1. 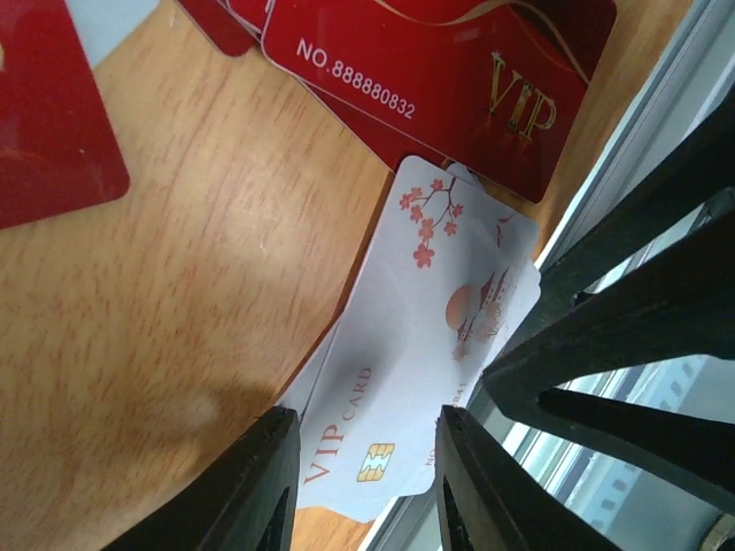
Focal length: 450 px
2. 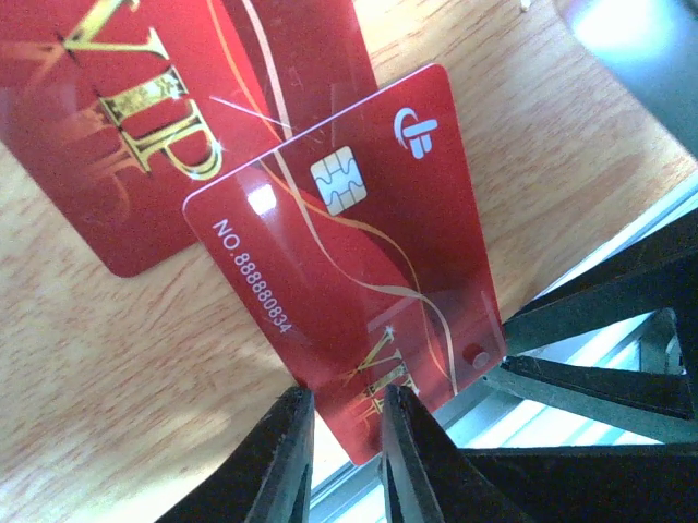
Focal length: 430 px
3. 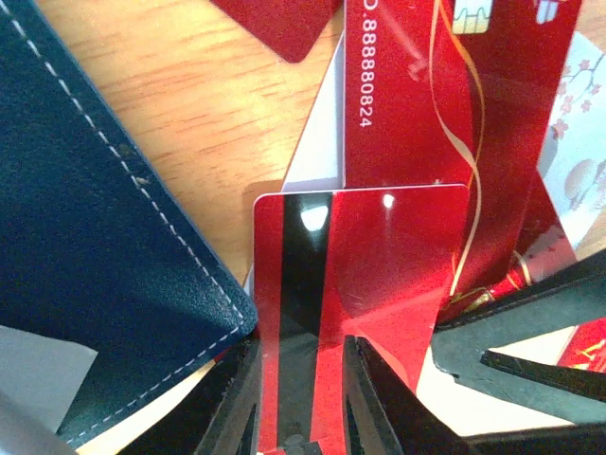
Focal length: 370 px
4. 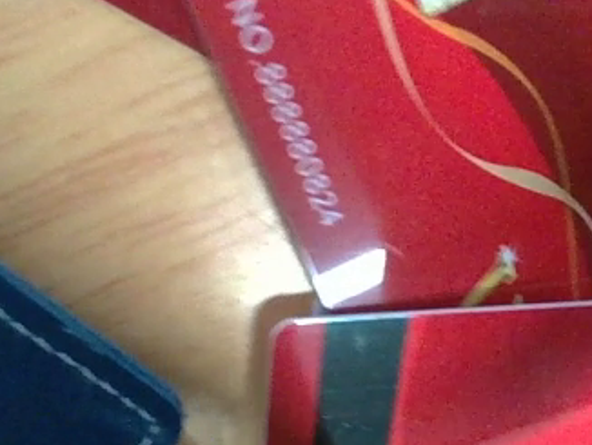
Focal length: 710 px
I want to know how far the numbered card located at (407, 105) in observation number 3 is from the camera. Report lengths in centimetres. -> 7.9 cm
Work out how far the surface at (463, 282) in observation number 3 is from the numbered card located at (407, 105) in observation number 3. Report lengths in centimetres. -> 5.8 cm
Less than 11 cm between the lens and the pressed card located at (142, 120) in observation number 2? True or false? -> True
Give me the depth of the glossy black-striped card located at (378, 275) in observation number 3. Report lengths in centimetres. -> 9.7 cm
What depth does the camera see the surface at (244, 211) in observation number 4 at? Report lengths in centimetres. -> 8.1 cm
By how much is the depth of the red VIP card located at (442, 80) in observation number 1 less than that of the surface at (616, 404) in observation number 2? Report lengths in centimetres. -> 2.4 cm
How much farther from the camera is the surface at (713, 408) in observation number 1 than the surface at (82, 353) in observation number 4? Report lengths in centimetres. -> 18.6 cm
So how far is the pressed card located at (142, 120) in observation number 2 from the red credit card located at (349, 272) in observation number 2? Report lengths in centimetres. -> 4.7 cm
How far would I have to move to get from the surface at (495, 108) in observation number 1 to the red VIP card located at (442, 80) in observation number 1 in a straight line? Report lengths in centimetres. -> 1.8 cm
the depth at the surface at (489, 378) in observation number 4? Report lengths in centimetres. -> 9.8 cm
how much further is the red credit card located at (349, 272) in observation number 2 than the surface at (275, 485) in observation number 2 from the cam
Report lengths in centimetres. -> 2.5 cm
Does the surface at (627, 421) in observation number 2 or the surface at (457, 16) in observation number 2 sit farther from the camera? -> The surface at (627, 421) in observation number 2
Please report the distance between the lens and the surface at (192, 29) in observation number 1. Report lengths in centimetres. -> 6.6 cm
